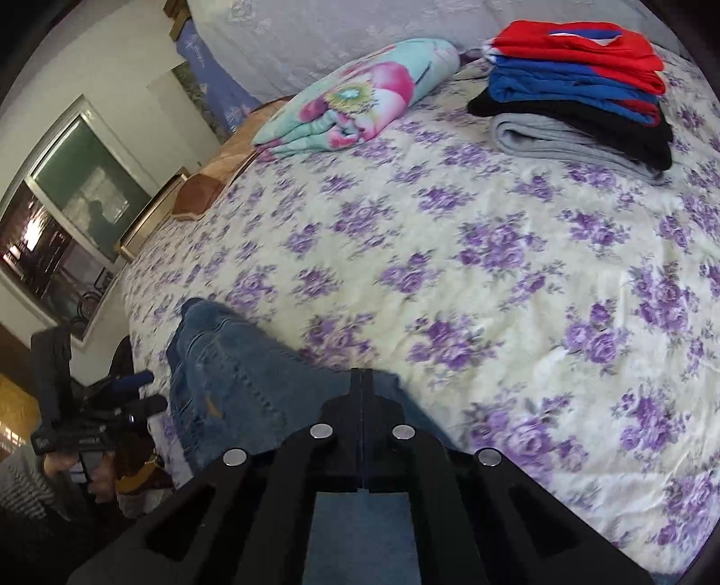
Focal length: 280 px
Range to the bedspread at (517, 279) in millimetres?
180
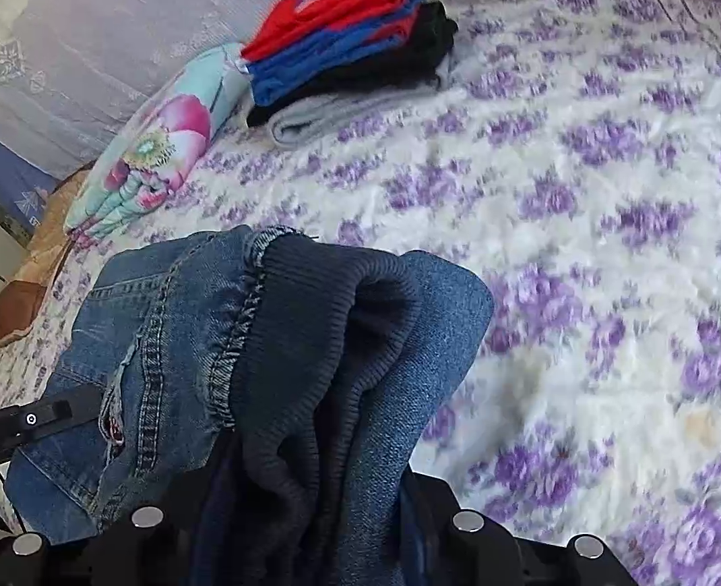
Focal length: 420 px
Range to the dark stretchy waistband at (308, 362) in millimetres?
104
